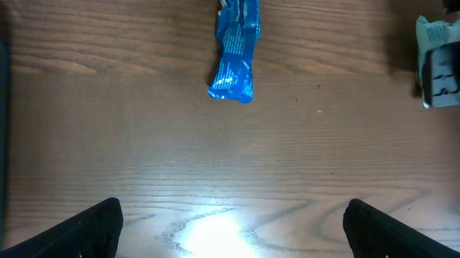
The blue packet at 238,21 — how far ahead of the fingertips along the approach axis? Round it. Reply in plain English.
I'd say 24 cm.

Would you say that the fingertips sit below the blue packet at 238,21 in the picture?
Yes.

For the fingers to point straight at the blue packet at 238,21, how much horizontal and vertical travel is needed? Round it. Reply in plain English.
Just 1 cm to the right and 7 cm up.

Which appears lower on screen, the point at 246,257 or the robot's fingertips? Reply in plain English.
In the camera image, the point at 246,257 appears lower than the robot's fingertips.

